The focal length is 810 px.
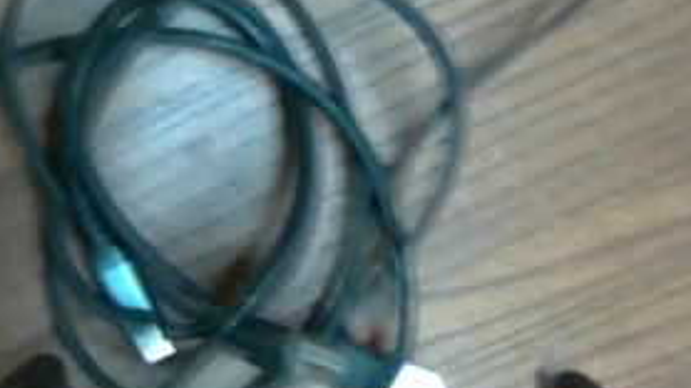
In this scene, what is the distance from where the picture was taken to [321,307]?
232 millimetres

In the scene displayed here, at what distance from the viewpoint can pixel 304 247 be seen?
228 millimetres

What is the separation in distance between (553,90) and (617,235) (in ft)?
0.167

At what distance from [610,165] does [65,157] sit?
162 millimetres

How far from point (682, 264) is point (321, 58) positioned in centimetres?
13.7

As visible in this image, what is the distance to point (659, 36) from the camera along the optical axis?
256mm

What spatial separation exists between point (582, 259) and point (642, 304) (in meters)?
0.027

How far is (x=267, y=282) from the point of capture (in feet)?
0.727

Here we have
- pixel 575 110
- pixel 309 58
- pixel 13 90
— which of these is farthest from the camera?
pixel 575 110

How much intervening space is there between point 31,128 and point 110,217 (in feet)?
0.101

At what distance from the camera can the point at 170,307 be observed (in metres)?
0.216

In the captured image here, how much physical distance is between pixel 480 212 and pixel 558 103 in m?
0.042

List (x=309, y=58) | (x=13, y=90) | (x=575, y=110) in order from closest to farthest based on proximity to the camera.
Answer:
(x=13, y=90)
(x=309, y=58)
(x=575, y=110)

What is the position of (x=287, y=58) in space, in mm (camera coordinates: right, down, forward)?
(-16, -37, 218)

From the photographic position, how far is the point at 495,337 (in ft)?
0.818

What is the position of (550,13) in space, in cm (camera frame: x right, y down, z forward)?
(6.2, -5.5, 24.4)

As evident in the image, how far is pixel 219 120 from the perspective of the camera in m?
0.218

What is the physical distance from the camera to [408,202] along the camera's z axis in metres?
0.237

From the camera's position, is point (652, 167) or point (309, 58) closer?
point (309, 58)

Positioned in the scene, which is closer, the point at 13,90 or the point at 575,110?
the point at 13,90

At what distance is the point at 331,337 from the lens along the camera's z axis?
9.15 inches

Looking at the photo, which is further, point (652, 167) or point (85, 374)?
point (652, 167)

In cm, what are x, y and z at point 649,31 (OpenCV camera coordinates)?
(9.6, -5.2, 25.5)
